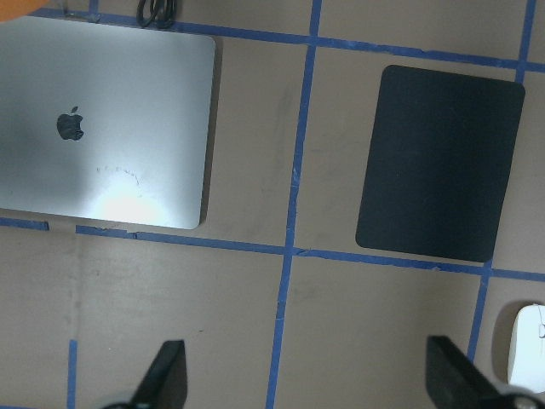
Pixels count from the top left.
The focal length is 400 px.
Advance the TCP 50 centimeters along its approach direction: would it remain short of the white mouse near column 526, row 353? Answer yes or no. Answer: No.
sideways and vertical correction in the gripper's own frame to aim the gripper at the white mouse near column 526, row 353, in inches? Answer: right by 11.5 / down by 6.2
